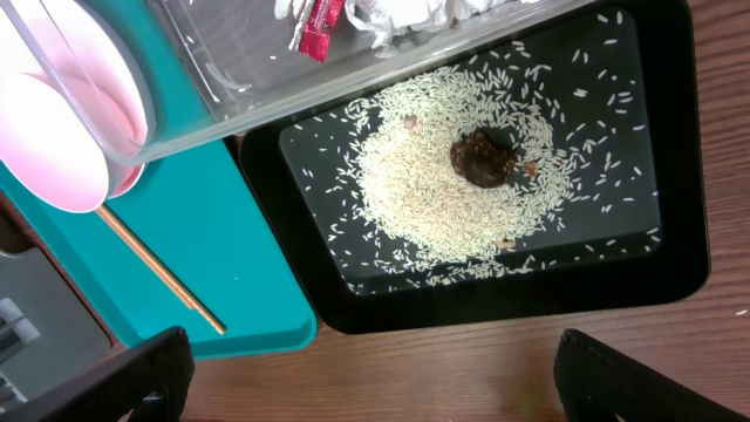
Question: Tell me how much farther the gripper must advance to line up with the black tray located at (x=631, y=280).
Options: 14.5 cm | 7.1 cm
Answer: 14.5 cm

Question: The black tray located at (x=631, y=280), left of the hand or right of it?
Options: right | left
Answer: right

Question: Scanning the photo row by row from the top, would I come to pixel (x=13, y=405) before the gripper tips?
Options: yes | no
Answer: no

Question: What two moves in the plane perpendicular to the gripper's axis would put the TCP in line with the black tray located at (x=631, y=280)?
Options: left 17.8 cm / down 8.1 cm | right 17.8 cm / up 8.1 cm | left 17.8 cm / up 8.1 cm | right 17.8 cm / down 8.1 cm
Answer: right 17.8 cm / down 8.1 cm

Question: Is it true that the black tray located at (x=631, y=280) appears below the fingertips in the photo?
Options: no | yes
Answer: no

